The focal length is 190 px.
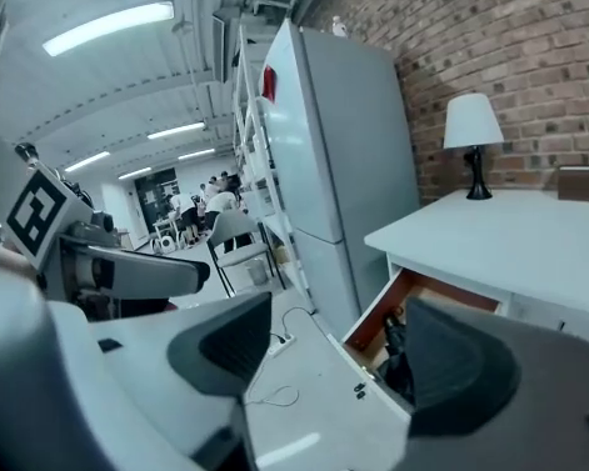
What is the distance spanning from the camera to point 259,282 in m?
2.023

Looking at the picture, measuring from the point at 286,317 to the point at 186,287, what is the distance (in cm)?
134.3

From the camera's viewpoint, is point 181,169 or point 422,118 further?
point 181,169

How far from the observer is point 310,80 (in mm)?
499

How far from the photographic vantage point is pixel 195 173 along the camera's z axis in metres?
4.492

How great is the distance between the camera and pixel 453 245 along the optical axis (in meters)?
0.318

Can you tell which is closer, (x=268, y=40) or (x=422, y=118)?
(x=422, y=118)

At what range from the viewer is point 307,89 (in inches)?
19.78

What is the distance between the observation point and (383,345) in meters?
0.481

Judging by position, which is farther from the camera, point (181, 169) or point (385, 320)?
point (181, 169)

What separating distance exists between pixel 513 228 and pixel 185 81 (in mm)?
3660

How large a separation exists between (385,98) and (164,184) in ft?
17.126

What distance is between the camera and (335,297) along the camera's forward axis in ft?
2.857

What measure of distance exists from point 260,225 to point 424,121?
153.6cm

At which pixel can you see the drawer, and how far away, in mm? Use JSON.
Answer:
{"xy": [377, 320], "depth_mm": 498}

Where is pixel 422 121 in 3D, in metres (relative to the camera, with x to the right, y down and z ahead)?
(0.599, -0.540, 0.662)

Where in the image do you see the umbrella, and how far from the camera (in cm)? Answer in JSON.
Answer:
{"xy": [394, 352], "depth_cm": 40.1}

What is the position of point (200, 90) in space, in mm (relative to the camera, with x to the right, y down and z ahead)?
(-1812, -2437, 2705)

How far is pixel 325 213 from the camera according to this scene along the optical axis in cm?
63.4
